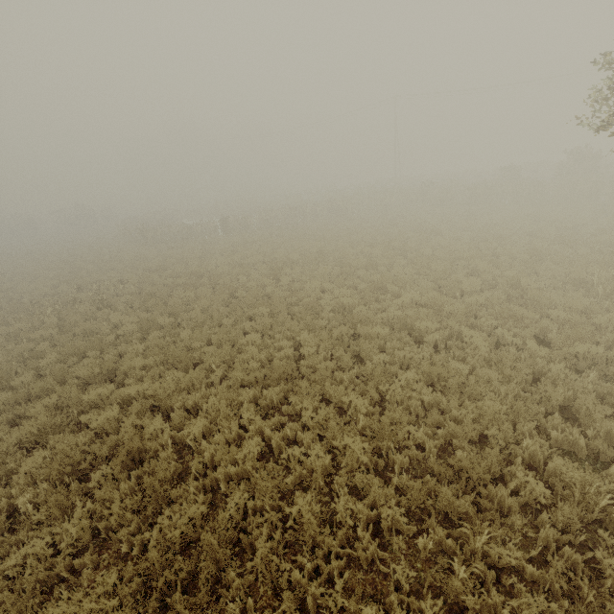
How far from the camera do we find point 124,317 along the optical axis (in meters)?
12.6

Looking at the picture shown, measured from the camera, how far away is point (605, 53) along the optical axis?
7312 millimetres

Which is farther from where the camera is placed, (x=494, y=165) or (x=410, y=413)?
(x=494, y=165)

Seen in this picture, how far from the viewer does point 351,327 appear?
9.45 metres

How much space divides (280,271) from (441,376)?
1011 cm

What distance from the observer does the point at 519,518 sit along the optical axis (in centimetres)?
440

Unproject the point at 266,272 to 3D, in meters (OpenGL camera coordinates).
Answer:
(-2.05, 1.71, -15.45)

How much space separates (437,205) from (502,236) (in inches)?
448

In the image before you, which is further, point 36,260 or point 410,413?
point 36,260

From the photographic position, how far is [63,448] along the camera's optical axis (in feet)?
19.8

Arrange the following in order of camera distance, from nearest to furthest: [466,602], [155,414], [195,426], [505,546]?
[466,602] → [505,546] → [195,426] → [155,414]

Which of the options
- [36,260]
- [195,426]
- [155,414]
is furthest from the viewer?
[36,260]

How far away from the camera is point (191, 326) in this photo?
11156mm

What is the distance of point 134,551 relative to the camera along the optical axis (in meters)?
4.55

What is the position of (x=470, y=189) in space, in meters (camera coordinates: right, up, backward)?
(13.48, 9.68, -25.30)

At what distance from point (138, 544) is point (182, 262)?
53.9 ft

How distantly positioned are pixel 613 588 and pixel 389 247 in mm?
14734

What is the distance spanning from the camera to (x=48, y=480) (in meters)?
5.93

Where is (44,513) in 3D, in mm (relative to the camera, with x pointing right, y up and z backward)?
(-4270, -3365, -4996)

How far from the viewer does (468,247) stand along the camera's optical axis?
47.0ft

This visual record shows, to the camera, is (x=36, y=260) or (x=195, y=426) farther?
(x=36, y=260)
